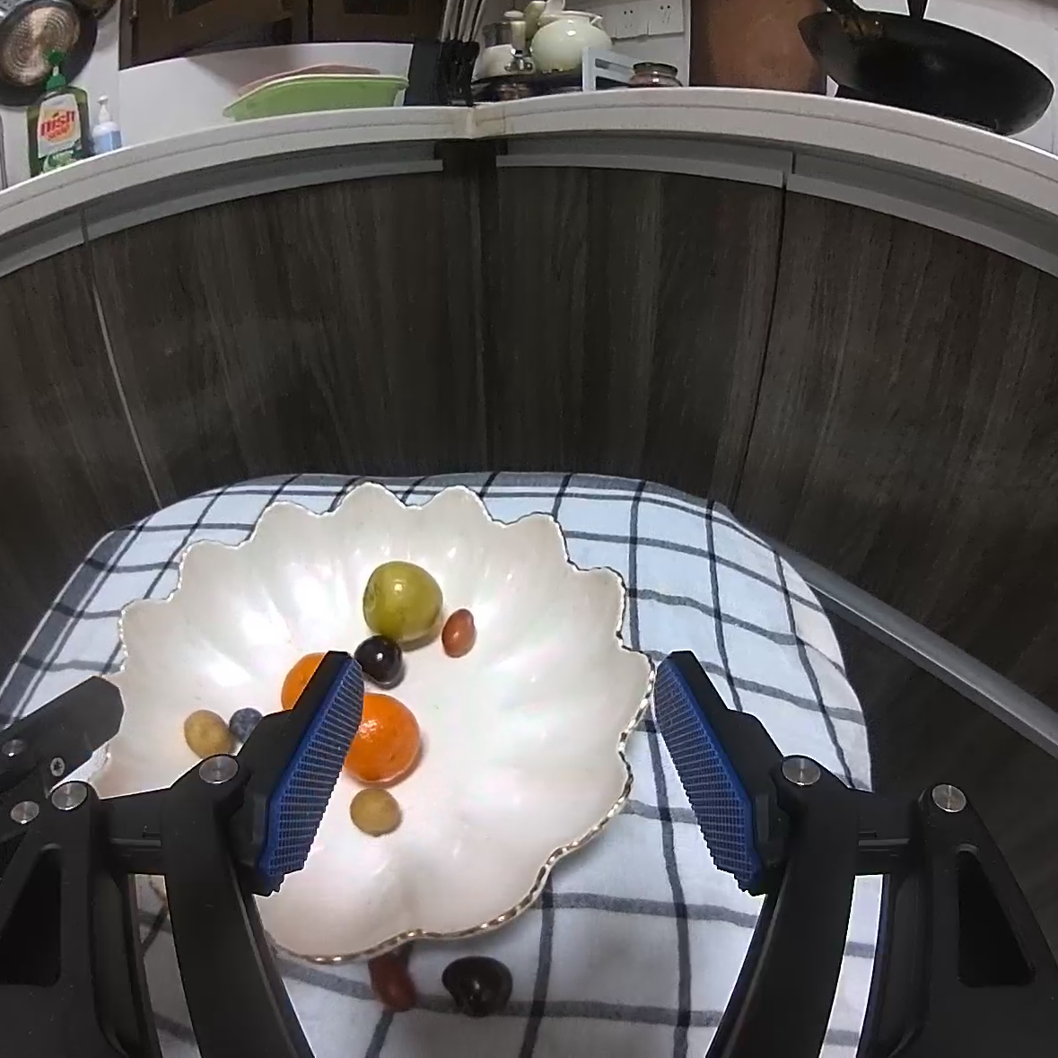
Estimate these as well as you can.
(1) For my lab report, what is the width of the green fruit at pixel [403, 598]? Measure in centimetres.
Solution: 4.5 cm
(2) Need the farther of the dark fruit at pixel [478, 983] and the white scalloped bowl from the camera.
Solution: the white scalloped bowl
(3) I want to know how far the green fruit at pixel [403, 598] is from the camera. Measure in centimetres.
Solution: 30.5 cm
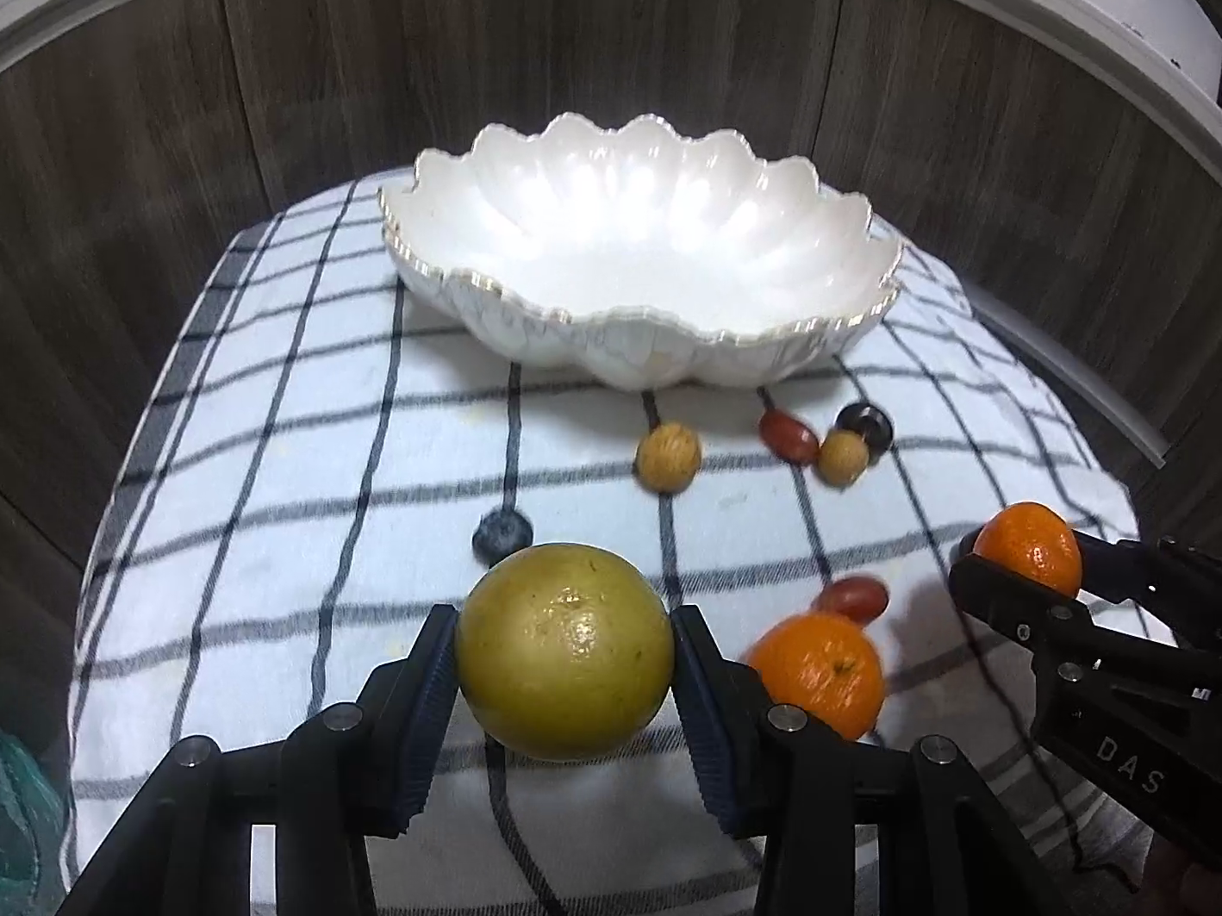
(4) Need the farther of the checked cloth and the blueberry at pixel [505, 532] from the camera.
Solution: the checked cloth
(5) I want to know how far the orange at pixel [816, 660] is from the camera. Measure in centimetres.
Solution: 13.0 cm
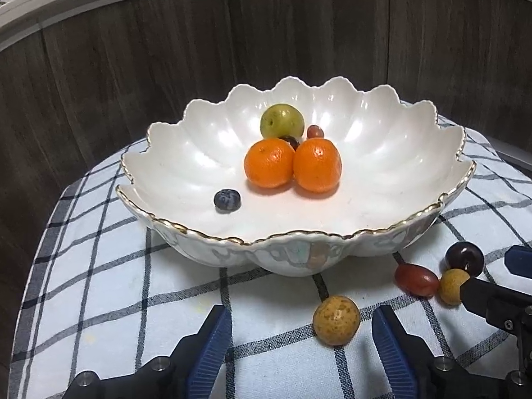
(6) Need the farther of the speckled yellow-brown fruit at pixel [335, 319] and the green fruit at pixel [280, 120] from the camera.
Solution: the green fruit
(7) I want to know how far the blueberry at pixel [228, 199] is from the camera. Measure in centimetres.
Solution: 21.5 cm
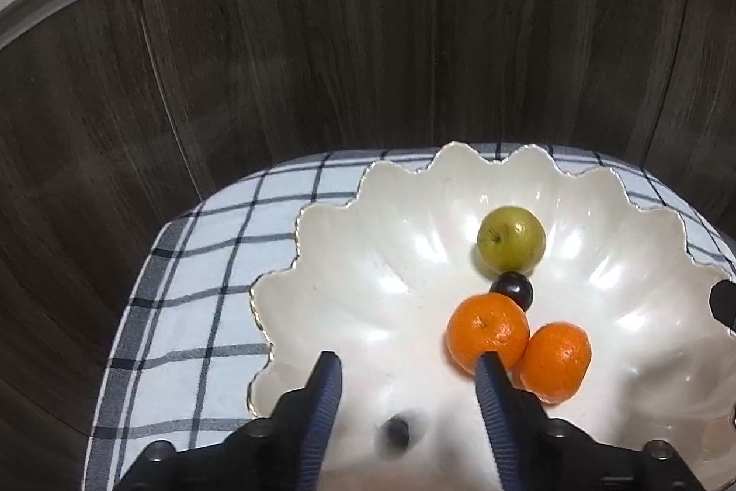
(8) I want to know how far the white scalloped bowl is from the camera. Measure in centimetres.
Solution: 24.1 cm
